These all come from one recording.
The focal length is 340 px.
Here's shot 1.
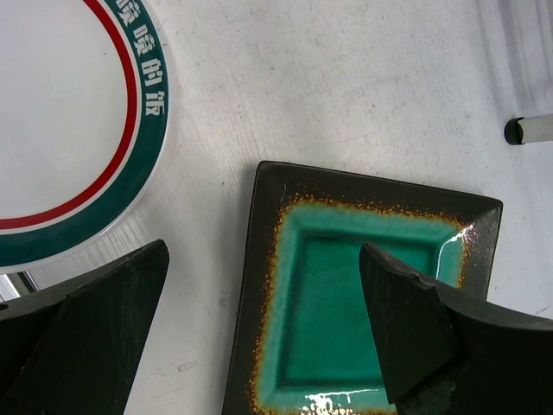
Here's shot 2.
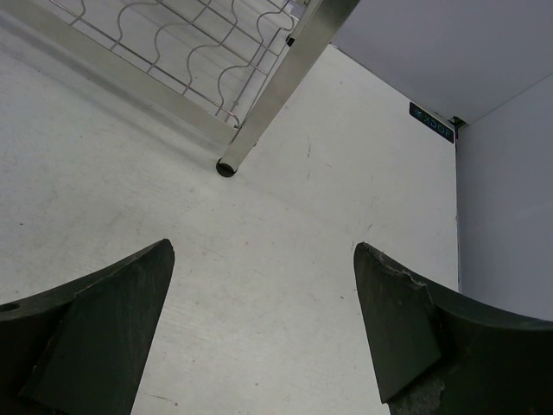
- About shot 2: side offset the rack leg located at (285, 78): 1.2 centimeters right
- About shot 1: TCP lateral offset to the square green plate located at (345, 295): 5.9 centimeters right
